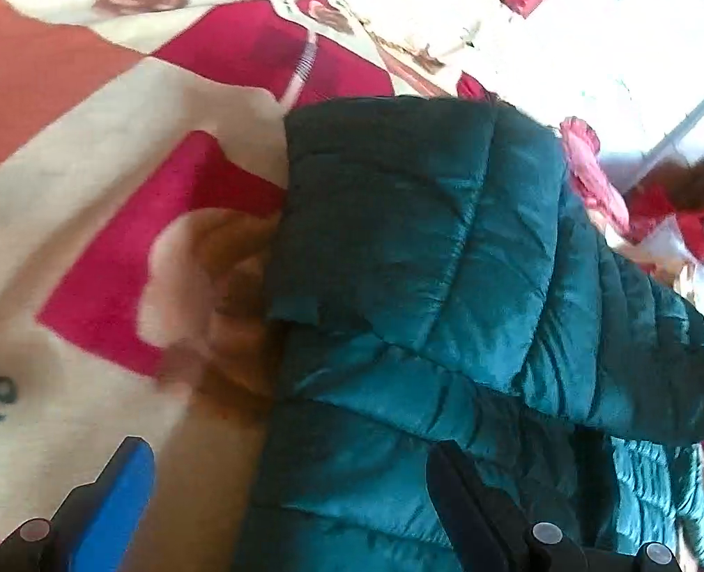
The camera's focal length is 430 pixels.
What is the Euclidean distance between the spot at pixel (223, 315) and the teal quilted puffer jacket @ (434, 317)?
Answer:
About 94 millimeters apart.
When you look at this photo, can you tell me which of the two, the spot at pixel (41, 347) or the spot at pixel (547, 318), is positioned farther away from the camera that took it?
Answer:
The farther one is the spot at pixel (547, 318).
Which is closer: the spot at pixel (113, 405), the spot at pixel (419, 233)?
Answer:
Closer: the spot at pixel (113, 405)
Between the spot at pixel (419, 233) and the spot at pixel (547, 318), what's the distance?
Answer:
Roughly 79 millimeters in a straight line.
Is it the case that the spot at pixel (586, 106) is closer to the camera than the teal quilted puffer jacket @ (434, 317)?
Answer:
Nope.
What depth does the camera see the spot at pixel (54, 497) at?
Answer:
Roughly 103 millimeters.
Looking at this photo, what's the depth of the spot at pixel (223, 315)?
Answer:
I'd say 189 millimeters.
